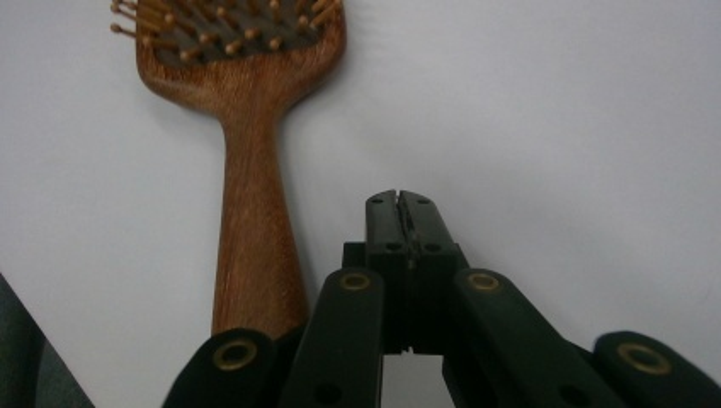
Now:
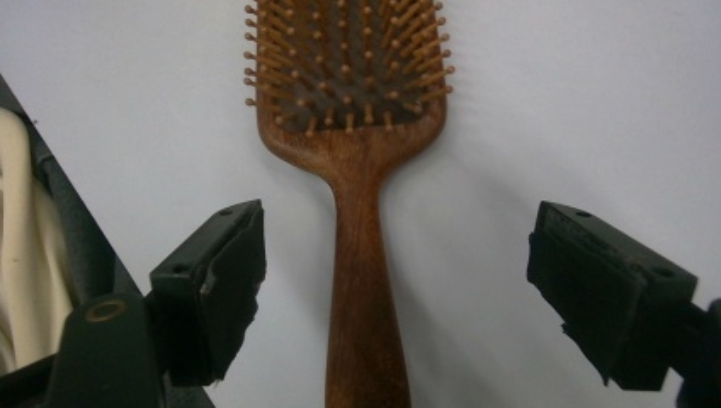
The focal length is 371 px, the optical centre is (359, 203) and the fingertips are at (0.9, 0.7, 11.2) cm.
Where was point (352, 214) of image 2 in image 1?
[241, 144]
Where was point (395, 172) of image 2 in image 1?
[297, 109]
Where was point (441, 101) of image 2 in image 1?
[338, 25]
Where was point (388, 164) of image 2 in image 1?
[282, 92]
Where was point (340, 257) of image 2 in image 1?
[228, 192]
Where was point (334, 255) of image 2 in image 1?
[222, 192]
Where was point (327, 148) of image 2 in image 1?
[213, 80]
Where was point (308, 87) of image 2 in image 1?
[187, 13]
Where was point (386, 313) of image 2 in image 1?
[281, 247]
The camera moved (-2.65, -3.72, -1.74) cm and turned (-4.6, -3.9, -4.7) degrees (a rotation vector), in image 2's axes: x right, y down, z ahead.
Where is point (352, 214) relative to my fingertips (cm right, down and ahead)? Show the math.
In image 1: (241, 144)
Lens distortion: small
Without the rotation = (241, 144) rotated by (4.6, 3.9, 4.7) degrees = (273, 106)
Shift in y = 106 − 214 = -108 px
Pixels from centre = 106 − 203 = -97 px
Depth = (focal length × move down − pixels from centre × move ahead) / shift = (371 × (-3.72) − (-97) × (-1.74)) / (-108) = (-1380.12 − 168.78) / (-108) = -1548.9 / (-108) = 14.3 cm
Right of the camera = (x − centre x) × depth / focal length = (352 − 359) × 14.3 / 371 = -0.3 cm
Down from the camera = (y − centre y) × depth / focal length = (214 − 203) × 14.3 / 371 = 0.4 cm
From the fingertips = (right, down, depth) − fingertips = (-0.3, 0.4, 14.3) − (0.9, 0.7, 11.2) = (-1.2, -0.3, 3.1) cm
Between the fingers? no
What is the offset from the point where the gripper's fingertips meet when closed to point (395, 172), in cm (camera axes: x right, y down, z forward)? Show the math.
In image 1: (297, 109)
Lens distortion: small
Without the rotation = (297, 109) rotated by (4.6, 3.9, 4.7) degrees = (331, 74)
Shift in y = 74 − 172 = -98 px
Pixels from centre = 74 − 203 = -129 px
Depth = (focal length × move down − pixels from centre × move ahead) / shift = (371 × (-3.72) − (-129) × (-1.74)) / (-98) = (-1380.12 − 224.46) / (-98) = -1604.58 / (-98) = 16.4 cm
Right of the camera = (x − centre x) × depth / focal length = (395 − 359) × 16.4 / 371 = 1.6 cm
Down from the camera = (y − centre y) × depth / focal length = (172 − 203) × 16.4 / 371 = -1.4 cm
From the fingertips = (right, down, depth) − fingertips = (1.6, -1.4, 16.4) − (0.9, 0.7, 11.2) = (0.7, -2.1, 5.2) cm
Between the fingers? no
